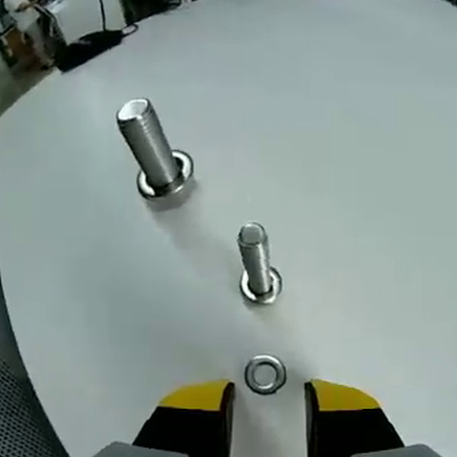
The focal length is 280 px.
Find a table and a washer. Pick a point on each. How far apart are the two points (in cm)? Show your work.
Table: pixel (450, 206), depth ≈ 16.1 cm
Washer: pixel (265, 373), depth ≈ 12.9 cm
Gap across the image ≈ 16.0 cm
Depth gap = 16.1 - 12.9 = 3.2 cm
Distance = √(gap across the image² + depth gap²) = √(16.0² + 3.2²) = 16.3 cm
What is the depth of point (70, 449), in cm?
11.1
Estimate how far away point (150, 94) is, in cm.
22.1
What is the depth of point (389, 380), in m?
0.124
